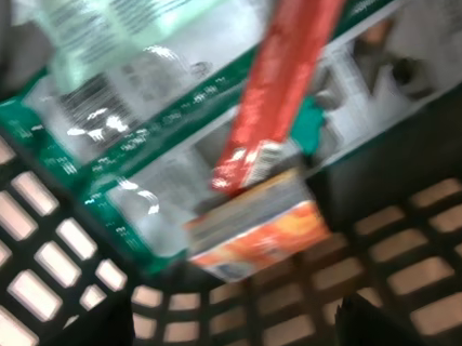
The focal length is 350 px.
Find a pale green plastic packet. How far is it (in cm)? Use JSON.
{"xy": [103, 26], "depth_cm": 16.1}
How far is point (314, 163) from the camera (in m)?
0.208
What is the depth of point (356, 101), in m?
0.195
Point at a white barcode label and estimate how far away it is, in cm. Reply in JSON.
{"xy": [268, 156], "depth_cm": 19.8}
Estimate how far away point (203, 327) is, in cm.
21.7
